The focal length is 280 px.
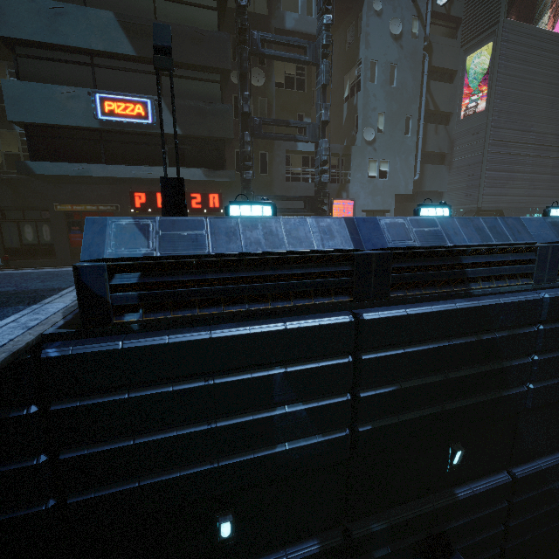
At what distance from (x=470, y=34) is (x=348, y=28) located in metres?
9.32

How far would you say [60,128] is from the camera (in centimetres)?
1191

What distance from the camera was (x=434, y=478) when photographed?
26.7 ft

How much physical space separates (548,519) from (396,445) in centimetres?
841

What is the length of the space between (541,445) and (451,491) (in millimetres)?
3878

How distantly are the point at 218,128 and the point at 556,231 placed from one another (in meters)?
13.7

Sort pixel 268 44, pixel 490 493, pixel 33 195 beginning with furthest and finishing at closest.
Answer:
pixel 268 44 > pixel 33 195 > pixel 490 493

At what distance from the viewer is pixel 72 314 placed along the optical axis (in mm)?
5938

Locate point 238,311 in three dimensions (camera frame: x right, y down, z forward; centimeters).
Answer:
(-87, 68, 600)

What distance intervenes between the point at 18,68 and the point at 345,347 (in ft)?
53.8

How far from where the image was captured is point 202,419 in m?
5.69

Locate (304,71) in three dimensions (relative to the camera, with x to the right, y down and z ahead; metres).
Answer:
(1.65, -13.83, 18.56)

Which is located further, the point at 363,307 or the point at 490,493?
the point at 490,493

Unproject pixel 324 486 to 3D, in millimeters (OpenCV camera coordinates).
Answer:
(1126, 5192, 6996)

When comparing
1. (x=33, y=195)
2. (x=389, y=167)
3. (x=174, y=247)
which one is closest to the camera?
(x=174, y=247)

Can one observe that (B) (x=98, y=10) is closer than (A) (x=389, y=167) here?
Yes

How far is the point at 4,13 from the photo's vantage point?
10609 millimetres

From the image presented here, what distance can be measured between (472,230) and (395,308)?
3425 millimetres

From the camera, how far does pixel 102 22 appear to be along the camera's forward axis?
11492mm

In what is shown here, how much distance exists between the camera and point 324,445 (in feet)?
21.3

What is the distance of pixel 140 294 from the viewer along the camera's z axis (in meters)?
5.19

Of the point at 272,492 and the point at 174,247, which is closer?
the point at 174,247

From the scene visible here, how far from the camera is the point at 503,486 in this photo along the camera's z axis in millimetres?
8852
